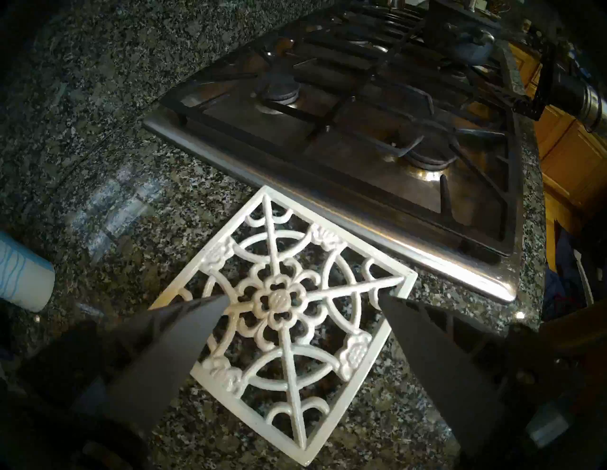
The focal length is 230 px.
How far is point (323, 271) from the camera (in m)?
0.20
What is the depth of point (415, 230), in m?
0.23
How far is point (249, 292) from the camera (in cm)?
19.2
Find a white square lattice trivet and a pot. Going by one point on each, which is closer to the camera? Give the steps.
White square lattice trivet: pixel (279, 307), depth ~ 18.2 cm
Pot: pixel (456, 31), depth ~ 32.3 cm
Compare the depths: 18.2 < 32.3
Closer to the camera: white square lattice trivet
